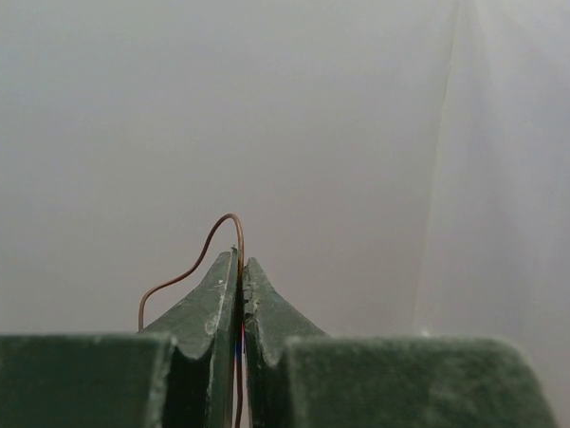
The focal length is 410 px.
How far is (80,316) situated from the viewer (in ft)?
2.00

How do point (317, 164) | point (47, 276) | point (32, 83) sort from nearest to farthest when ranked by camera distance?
point (32, 83) < point (47, 276) < point (317, 164)

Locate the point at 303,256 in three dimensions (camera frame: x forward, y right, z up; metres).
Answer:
(0.783, 0.034, -0.081)

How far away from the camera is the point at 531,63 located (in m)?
0.70

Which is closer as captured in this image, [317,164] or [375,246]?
[317,164]

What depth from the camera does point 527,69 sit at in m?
0.70

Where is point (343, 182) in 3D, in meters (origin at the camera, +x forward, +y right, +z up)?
(0.777, 0.107, 0.058)

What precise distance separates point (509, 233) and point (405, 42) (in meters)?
0.39

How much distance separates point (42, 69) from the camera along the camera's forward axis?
52.1 centimetres

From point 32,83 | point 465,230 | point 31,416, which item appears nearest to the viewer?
point 31,416

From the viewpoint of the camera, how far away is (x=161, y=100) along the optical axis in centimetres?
59.7

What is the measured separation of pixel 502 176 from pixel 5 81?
80.3 cm

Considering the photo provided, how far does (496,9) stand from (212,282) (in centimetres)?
81.9

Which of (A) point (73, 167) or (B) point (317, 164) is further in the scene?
(B) point (317, 164)

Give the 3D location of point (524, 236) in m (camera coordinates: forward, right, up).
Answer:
(0.743, 0.408, -0.039)

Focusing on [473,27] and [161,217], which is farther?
[473,27]

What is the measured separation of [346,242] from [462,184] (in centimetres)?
25.3

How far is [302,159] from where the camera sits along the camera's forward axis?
0.73 metres

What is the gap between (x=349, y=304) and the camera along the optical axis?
2.846 ft

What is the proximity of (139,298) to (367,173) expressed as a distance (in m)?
0.47

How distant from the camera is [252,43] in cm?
63.7

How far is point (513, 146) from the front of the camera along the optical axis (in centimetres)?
73.9

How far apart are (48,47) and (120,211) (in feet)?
0.80
